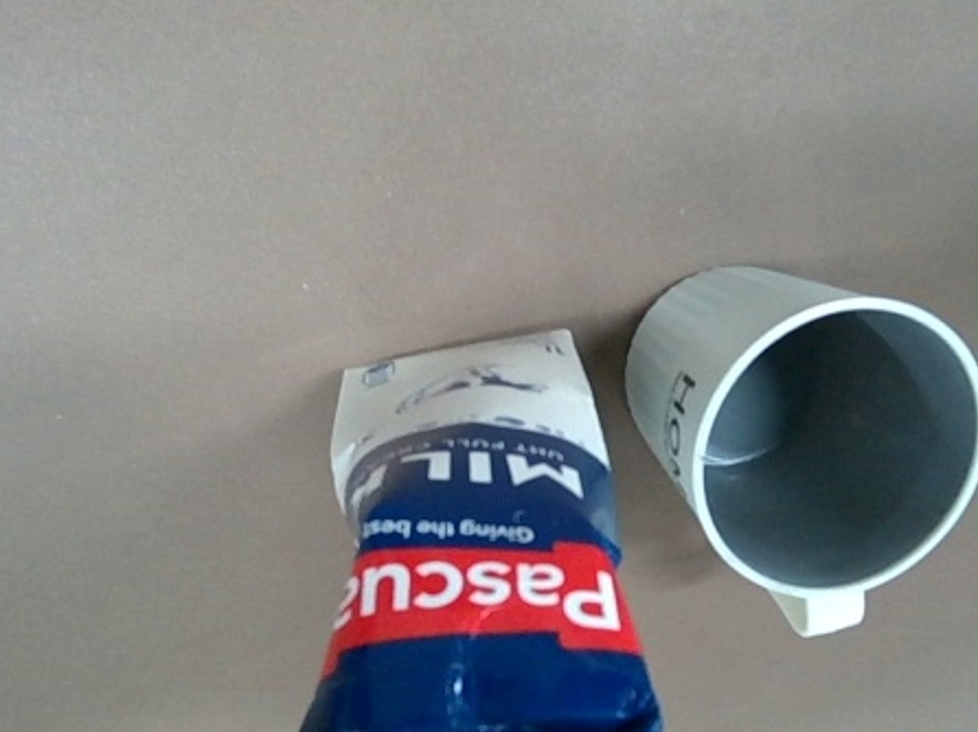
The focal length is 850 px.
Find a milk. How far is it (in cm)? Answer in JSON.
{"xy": [479, 676], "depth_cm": 11.3}
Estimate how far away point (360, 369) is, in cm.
28.5
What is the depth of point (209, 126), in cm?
25.9
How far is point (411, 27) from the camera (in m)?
0.259
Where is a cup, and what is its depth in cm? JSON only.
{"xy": [825, 445], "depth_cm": 29.4}
